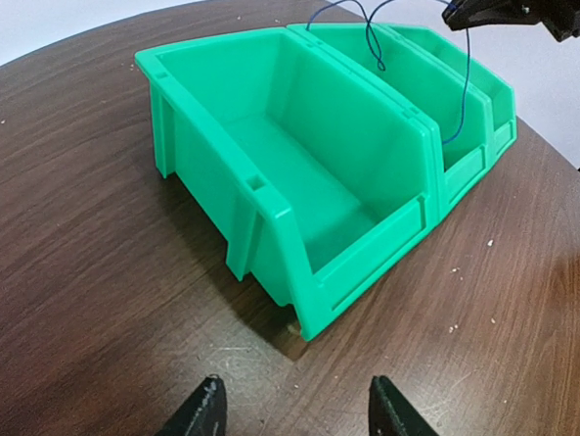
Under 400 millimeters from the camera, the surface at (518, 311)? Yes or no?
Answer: yes
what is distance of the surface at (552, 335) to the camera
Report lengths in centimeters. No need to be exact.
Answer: Around 21 centimeters.
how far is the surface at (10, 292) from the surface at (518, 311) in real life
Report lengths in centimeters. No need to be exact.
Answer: The distance is about 36 centimeters.
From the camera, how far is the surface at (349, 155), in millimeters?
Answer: It's roughly 227 millimeters from the lens.
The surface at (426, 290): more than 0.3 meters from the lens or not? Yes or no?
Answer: no
